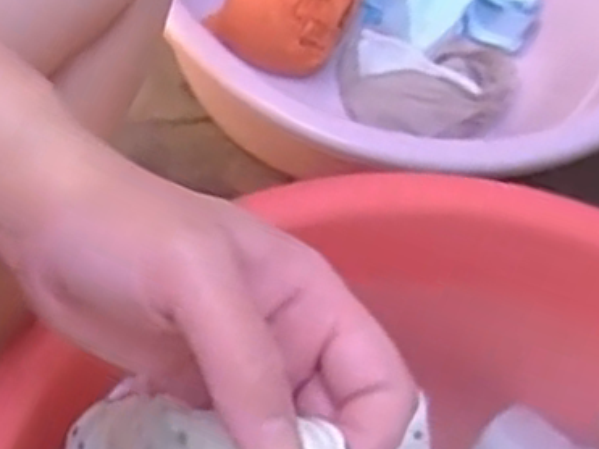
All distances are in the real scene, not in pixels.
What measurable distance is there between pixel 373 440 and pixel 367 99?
0.579 meters

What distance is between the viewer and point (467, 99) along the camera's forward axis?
0.828 m

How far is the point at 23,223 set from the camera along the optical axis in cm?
30.1

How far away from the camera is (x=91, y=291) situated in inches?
11.25

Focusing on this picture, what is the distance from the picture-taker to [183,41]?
669 mm

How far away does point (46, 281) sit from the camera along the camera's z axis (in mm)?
299

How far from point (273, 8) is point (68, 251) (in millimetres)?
560

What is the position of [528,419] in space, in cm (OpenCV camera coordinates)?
(13.9, 12.0, 68.5)

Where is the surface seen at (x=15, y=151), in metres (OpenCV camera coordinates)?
(-0.089, -0.022, 0.303)

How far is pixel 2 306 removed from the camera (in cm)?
53.8

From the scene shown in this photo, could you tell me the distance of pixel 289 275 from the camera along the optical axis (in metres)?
0.294

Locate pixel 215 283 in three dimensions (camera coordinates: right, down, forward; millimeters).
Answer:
(-23, 15, 265)

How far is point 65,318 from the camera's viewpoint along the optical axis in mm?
316

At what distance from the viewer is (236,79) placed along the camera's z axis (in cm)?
66.2
